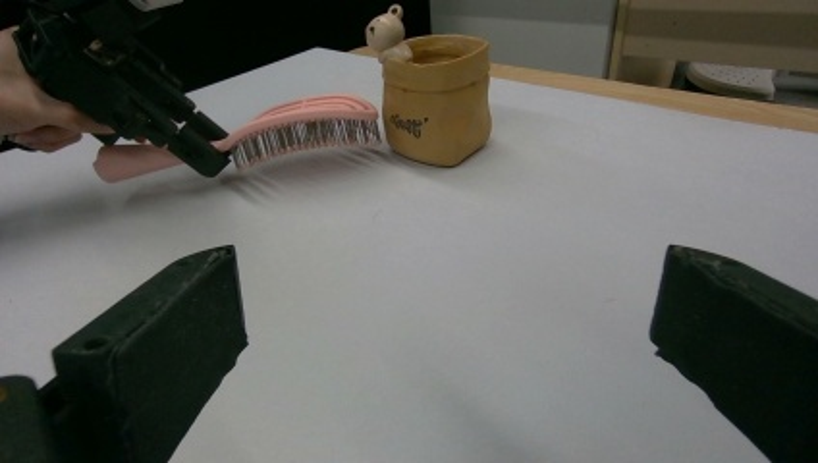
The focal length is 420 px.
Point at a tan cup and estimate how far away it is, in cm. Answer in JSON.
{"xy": [435, 114], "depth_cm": 28.7}
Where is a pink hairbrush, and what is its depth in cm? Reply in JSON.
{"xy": [325, 120], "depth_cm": 31.8}
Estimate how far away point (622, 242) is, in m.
0.227
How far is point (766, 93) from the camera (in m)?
1.440
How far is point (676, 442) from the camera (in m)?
0.144
